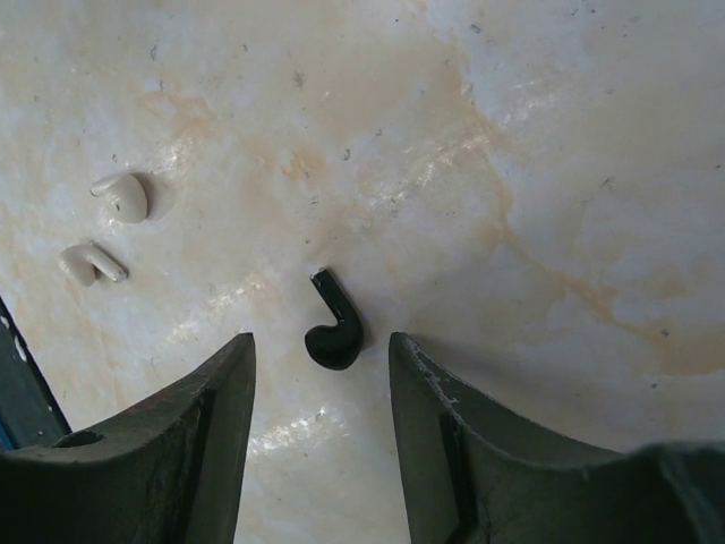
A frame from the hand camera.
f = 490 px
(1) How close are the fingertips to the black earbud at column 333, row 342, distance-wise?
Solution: 0.4 cm
